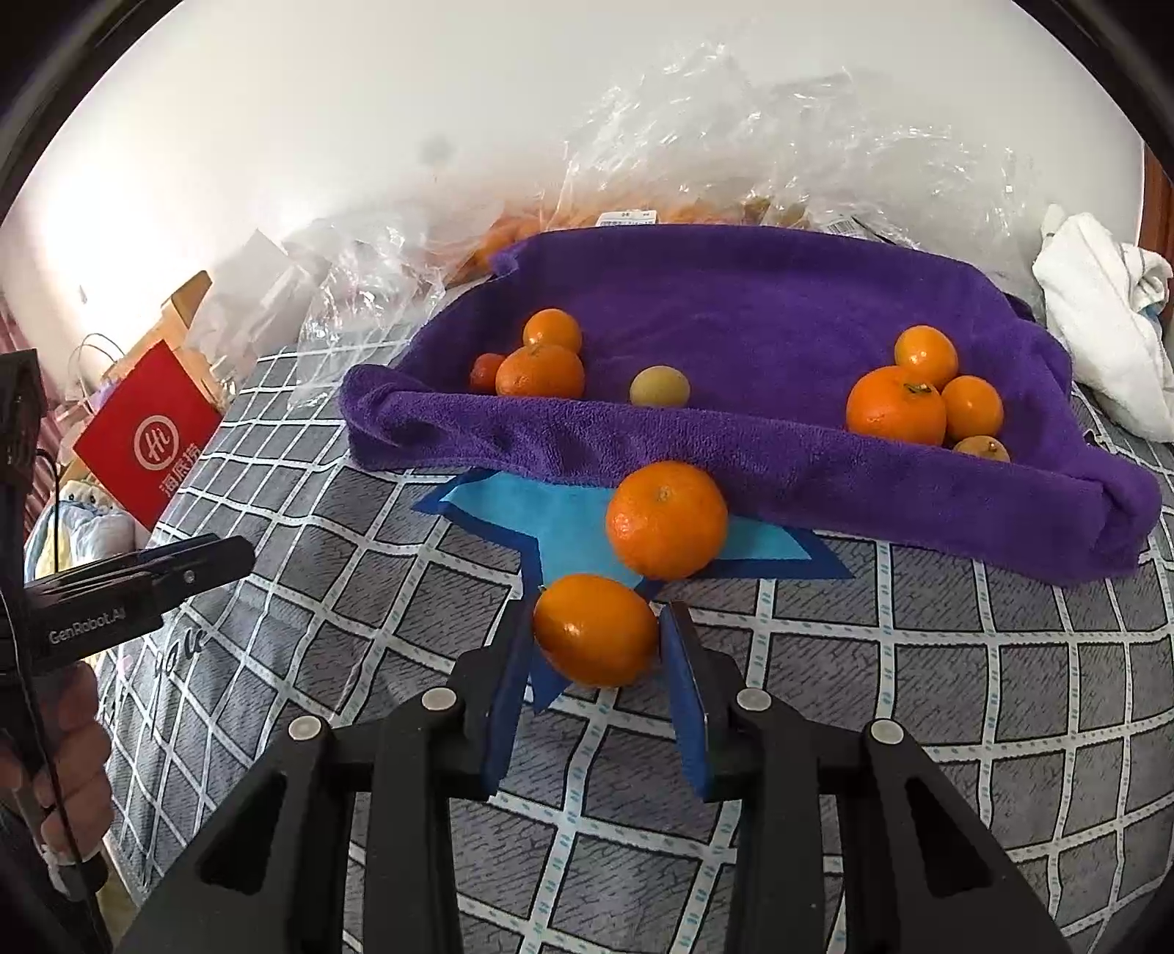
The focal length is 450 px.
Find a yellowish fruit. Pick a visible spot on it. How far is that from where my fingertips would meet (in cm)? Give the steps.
Where the fingertips would meet: at (600, 624), depth ≈ 12.9 cm
Yellowish fruit: at (662, 385), depth ≈ 18.0 cm
Ahead = object depth - fingertip depth = 18.0 - 12.9 = 5.1 cm
Right of the fingertips ≈ 2.6 cm
Down from the fingertips ≈ -8.3 cm
Total distance = sqrt(ahead^2 + right^2 + down^2) = sqrt(5.1^2 + 2.6^2 + (-8.3)^2) = 10.1 cm
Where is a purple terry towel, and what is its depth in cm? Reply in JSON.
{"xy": [772, 319], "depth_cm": 23.1}
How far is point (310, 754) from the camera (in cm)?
5.5
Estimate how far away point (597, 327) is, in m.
0.252
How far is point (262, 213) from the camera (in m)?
0.466
